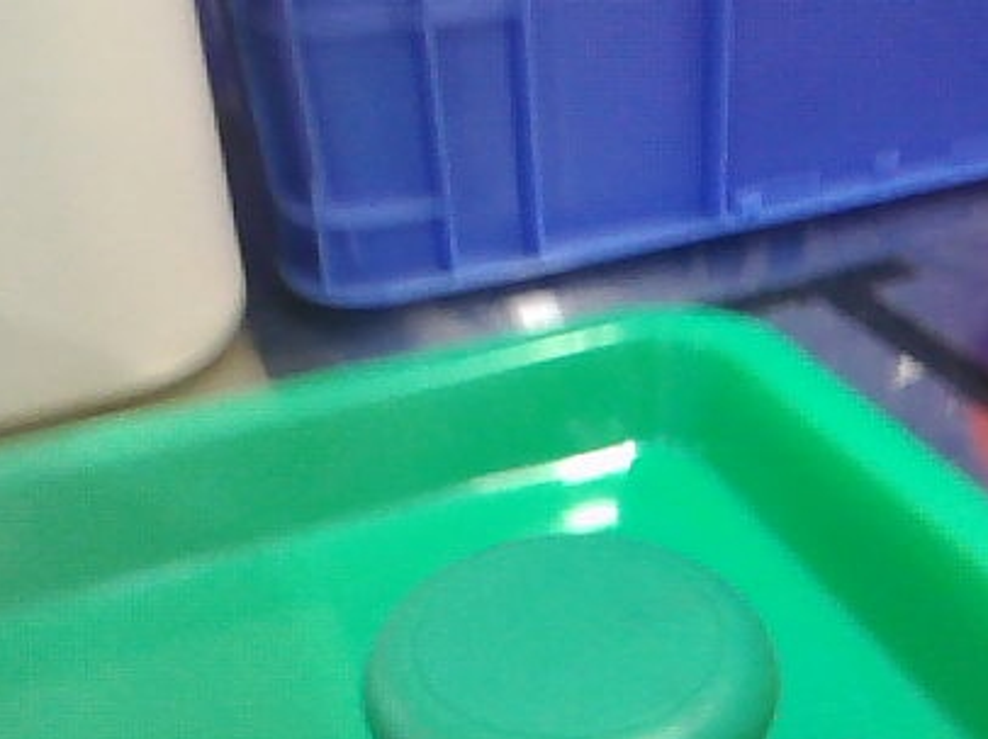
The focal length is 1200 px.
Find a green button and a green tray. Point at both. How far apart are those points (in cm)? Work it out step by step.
Green button: pixel (573, 681), depth ≈ 10.2 cm
Green tray: pixel (98, 625), depth ≈ 26.1 cm
Difference across the image ≈ 10.3 cm
Depth difference = 26.1 − 10.2 = 15.9 cm
Distance = √(difference across the image² + depth difference²) = √(10.3² + 15.9²) = 18.9 cm
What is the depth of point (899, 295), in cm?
37.1
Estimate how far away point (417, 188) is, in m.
0.362
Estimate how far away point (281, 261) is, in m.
0.387
